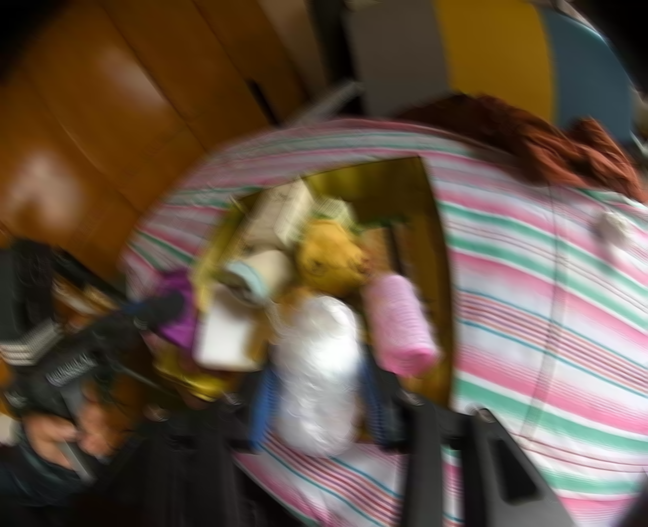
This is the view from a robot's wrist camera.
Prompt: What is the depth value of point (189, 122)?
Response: 75 cm

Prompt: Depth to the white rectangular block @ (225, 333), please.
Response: 22 cm

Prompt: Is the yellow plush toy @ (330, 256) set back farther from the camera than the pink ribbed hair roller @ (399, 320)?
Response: Yep

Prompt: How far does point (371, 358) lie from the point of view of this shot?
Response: 10 cm

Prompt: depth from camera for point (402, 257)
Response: 22 cm

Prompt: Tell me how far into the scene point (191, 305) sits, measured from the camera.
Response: 16 cm

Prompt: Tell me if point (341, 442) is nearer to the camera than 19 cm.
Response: Yep

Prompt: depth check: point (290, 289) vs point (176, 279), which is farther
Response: Point (290, 289)

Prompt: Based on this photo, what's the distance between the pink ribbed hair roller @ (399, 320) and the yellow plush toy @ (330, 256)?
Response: 8 cm

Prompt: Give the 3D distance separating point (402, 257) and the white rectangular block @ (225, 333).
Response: 18 cm

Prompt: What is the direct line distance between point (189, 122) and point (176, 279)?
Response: 98 cm

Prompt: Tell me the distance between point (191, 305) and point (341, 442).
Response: 13 cm

